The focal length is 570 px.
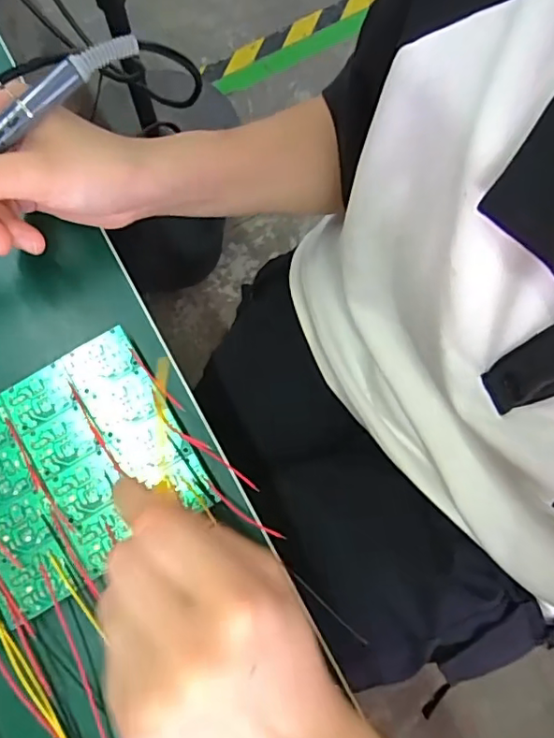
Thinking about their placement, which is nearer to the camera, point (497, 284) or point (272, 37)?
point (497, 284)

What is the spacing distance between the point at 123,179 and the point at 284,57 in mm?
1143

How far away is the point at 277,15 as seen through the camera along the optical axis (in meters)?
1.270

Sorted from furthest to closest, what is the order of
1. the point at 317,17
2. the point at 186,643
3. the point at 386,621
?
the point at 317,17
the point at 386,621
the point at 186,643

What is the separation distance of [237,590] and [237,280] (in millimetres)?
947

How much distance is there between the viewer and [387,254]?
13.55 inches

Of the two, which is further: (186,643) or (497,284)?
(497,284)

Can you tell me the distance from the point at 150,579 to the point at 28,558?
0.100m

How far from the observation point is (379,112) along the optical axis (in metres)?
0.295

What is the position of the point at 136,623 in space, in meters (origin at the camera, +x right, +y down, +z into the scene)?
(-0.047, 0.084, 0.187)

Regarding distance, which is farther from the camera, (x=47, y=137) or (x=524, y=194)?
(x=47, y=137)

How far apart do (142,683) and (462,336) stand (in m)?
0.207

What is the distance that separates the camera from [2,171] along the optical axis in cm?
24.0

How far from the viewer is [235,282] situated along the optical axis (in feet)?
3.620

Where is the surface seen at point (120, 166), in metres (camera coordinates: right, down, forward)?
(-0.078, -0.100, 0.268)

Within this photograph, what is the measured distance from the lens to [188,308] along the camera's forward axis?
42.96 inches

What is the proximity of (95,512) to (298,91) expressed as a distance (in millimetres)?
1223

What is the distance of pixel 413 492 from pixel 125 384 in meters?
0.216

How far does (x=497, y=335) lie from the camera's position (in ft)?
0.903

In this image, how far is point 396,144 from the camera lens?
0.970ft

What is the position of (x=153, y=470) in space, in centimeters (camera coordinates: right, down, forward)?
(-6.0, 4.8, 27.0)

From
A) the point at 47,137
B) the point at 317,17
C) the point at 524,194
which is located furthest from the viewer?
the point at 317,17

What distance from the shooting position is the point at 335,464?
41.8 centimetres
